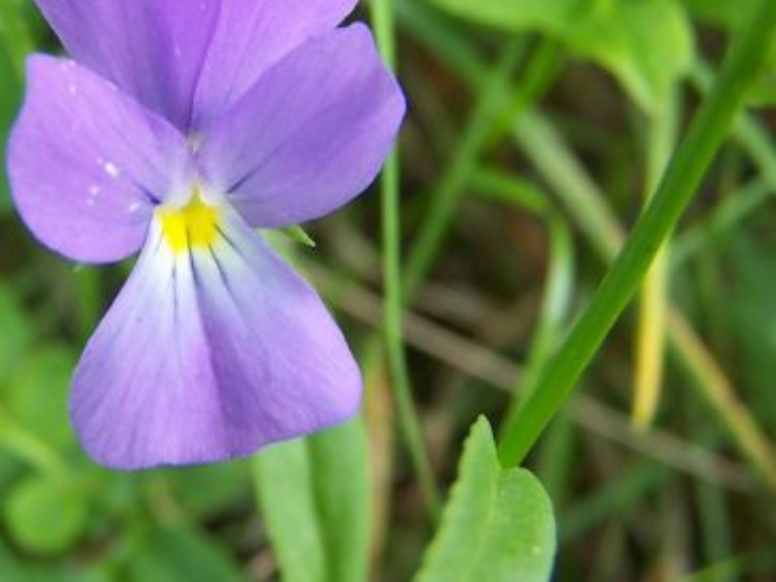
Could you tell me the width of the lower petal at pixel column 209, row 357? About 1.3 cm.
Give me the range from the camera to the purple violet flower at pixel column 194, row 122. Roughly 13.1 cm from the viewpoint.
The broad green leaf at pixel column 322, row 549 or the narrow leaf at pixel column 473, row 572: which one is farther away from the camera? Looks like the broad green leaf.
